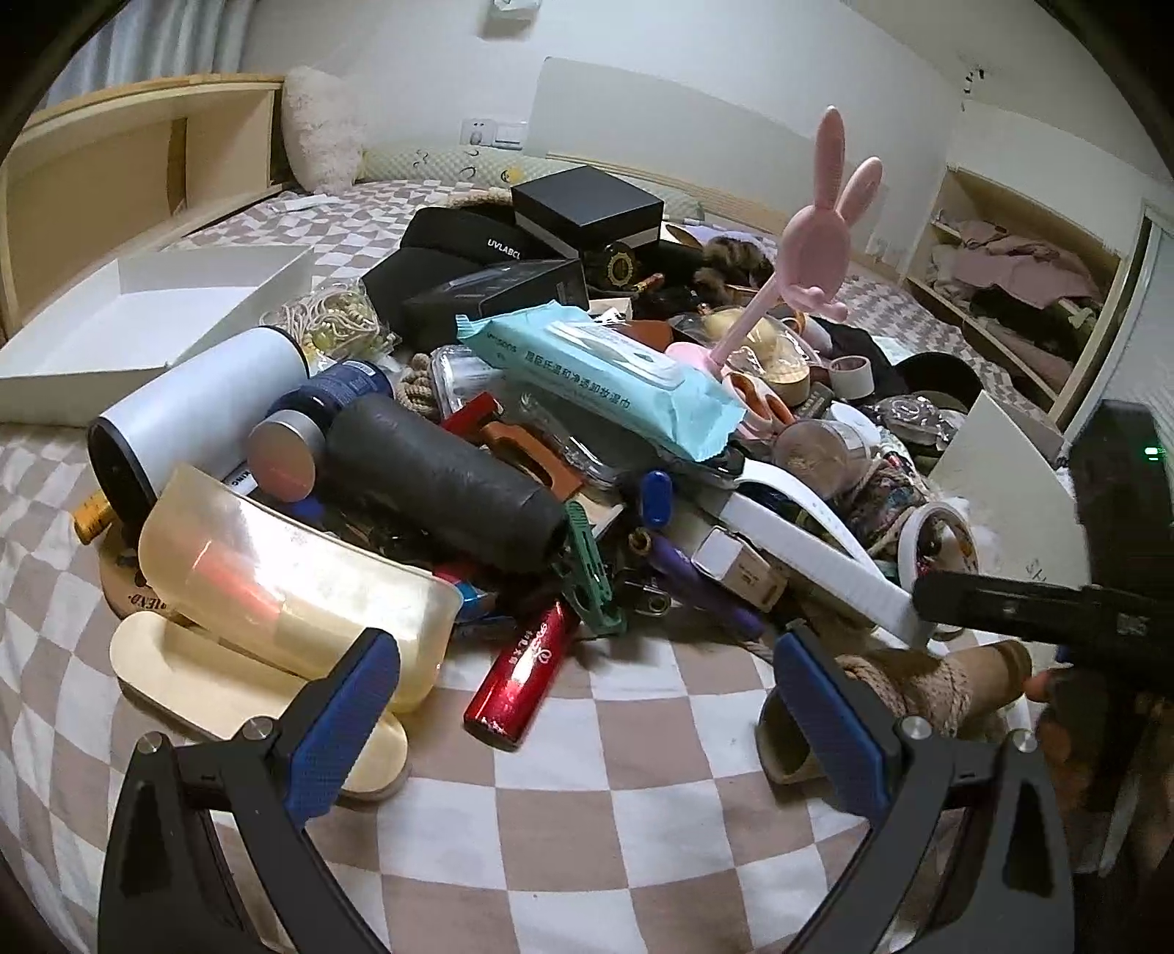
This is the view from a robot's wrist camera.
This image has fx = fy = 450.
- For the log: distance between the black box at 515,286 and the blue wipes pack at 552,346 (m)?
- roughly 0.087 m
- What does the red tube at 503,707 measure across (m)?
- It measures about 0.022 m.
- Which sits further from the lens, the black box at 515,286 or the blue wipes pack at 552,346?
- Looks like the black box.
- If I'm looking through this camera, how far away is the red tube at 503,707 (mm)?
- Close to 144 mm.
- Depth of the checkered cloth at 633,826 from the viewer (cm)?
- Depth: 12.3 cm.
